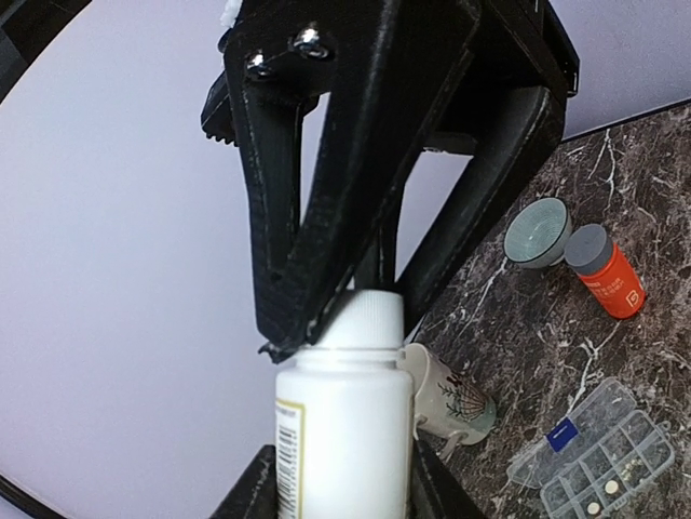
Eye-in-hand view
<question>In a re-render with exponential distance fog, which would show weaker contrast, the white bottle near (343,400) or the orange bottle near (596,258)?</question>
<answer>The orange bottle</answer>
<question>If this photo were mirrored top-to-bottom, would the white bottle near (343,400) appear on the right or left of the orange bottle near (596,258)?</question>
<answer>Left</answer>
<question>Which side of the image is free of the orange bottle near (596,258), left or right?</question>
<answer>Left</answer>
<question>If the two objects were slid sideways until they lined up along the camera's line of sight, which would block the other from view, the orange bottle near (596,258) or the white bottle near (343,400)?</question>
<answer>The white bottle</answer>
